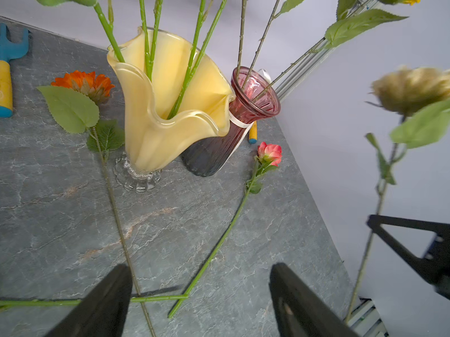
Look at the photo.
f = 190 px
Operator: Relative to the gripper, how far over to the left or right is the flower at pixel (x=95, y=88) (metres)?
Robot: 0.188 left
Operator: Does the yellow vase at pixel (x=205, y=120) lie closer than 0.08 m to the tips of the claw? Answer yes or no.
Robot: No.
Operator: How far left or right of the fingertips is the stem at pixel (x=117, y=49) (metres)?
Robot: 0.073 left
Operator: For alignment with the leaf at pixel (x=74, y=110), would you move the gripper left or right?
Robot: left
